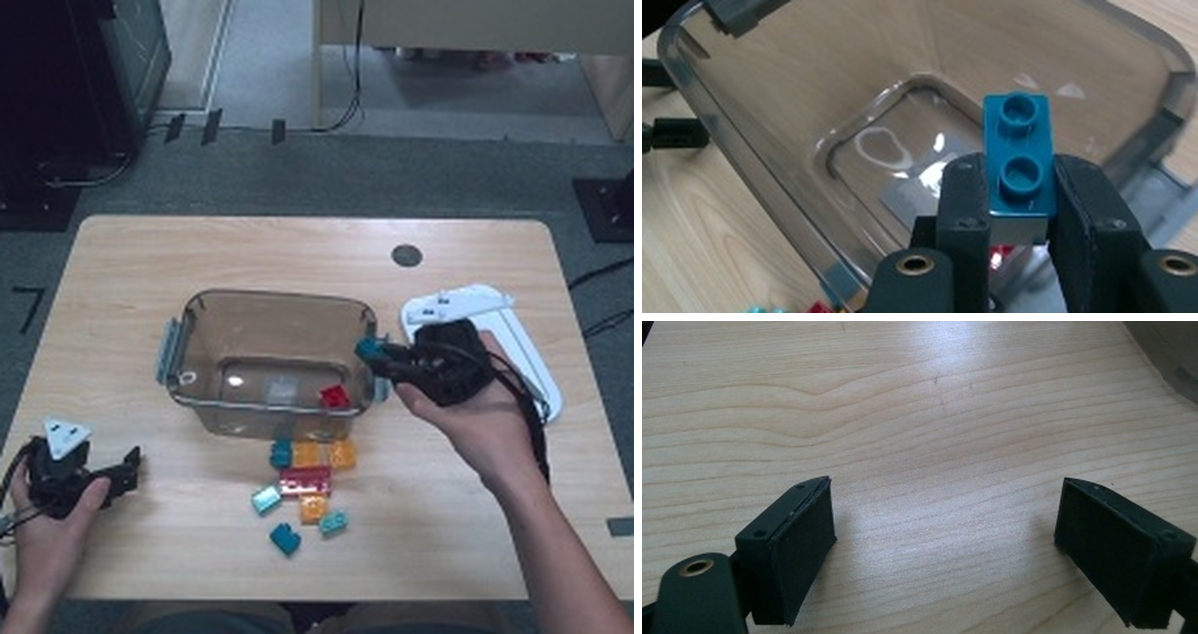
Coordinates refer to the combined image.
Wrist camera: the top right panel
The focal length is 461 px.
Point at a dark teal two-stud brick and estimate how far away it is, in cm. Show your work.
Location: (1017, 167)
Endpoints: (985, 155), (1053, 155)
Size in pixels = 1053 - 985 = 68 px
Physical size ≈ 1.6 cm
Distance = focal length · physical size / size in pixels = 461 · 1.6 / 68 = 10.8 cm
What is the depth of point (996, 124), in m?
0.118
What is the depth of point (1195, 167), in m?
0.297
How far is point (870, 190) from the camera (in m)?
0.319
